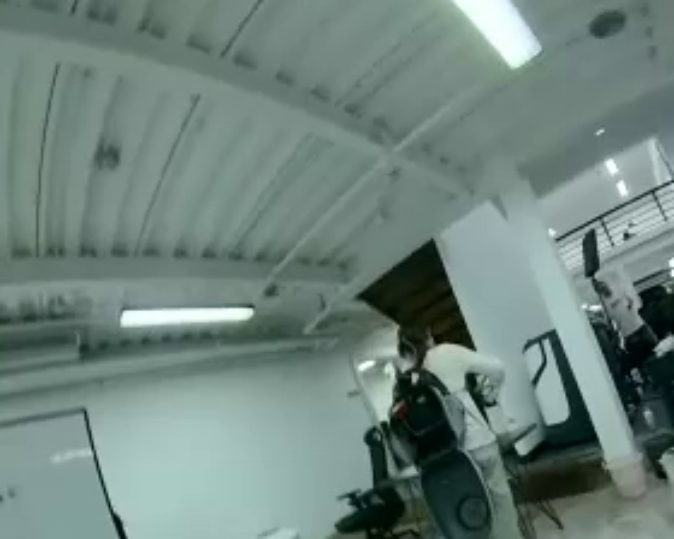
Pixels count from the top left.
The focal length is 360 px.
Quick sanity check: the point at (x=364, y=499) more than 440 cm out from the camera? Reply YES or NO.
NO
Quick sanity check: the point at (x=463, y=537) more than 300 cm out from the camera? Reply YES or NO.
NO
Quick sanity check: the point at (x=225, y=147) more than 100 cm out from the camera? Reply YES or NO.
YES
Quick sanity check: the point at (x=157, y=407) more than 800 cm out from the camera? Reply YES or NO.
NO
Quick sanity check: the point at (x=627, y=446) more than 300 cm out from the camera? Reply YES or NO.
NO
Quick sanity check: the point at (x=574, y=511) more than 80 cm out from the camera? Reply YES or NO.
YES
